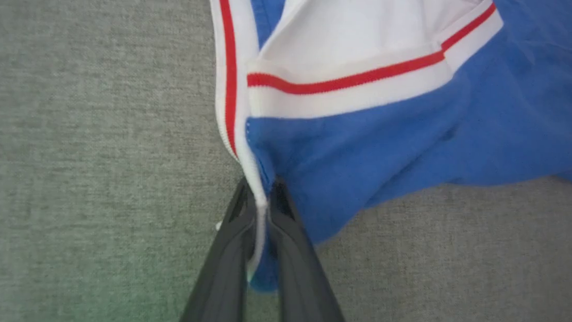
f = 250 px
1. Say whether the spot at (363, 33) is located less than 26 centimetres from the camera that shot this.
yes
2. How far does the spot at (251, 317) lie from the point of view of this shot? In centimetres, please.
10 centimetres
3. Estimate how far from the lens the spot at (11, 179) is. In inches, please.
3 inches
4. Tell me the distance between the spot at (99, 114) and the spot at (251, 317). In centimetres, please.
10 centimetres
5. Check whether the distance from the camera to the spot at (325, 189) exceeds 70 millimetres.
yes
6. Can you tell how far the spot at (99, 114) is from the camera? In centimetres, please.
9 centimetres
